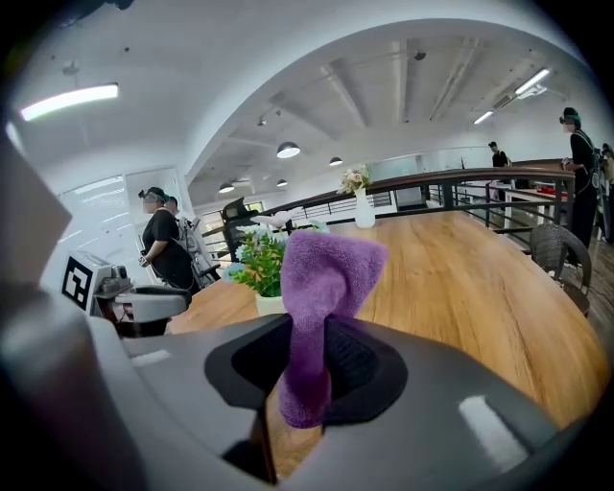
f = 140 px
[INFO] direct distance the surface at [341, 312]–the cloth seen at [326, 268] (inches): 1.4
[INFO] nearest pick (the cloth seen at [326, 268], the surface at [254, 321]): surface at [254, 321]
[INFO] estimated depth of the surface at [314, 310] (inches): 3.8
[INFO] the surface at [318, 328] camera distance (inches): 3.7
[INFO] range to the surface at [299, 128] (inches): 147.3
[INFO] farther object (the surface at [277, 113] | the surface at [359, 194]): surface at [277, 113]
